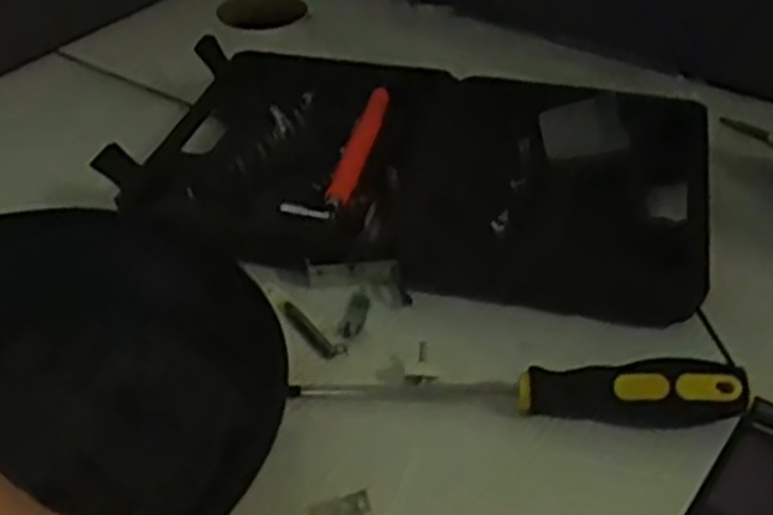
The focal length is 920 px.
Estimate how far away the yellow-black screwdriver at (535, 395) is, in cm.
44.1
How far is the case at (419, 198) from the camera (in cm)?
57.9
